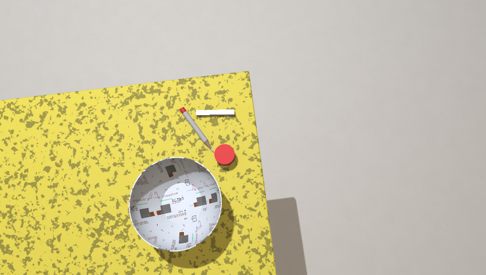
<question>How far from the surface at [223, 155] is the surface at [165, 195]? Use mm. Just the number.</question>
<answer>138</answer>
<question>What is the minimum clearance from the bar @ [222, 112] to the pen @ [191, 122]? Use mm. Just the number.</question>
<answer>11</answer>
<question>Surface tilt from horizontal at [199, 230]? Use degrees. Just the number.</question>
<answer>54</answer>
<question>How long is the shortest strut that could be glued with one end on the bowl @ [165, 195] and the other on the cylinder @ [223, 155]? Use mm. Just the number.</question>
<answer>38</answer>
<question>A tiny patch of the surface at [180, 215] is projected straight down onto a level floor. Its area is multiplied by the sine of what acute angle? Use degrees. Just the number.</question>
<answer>90</answer>
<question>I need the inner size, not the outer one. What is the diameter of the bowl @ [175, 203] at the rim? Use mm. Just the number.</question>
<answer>159</answer>
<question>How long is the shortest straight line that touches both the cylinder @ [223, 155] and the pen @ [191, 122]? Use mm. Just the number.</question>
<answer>5</answer>
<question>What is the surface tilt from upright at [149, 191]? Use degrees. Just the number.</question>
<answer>36</answer>
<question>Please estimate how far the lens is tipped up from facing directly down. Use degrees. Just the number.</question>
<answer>11</answer>
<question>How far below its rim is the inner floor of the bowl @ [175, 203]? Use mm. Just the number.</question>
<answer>71</answer>
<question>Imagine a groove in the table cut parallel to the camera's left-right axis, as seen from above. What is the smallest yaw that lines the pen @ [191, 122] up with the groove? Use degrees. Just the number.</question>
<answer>53</answer>
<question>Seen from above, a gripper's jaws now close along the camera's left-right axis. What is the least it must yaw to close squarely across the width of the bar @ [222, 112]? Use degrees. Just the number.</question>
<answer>88</answer>
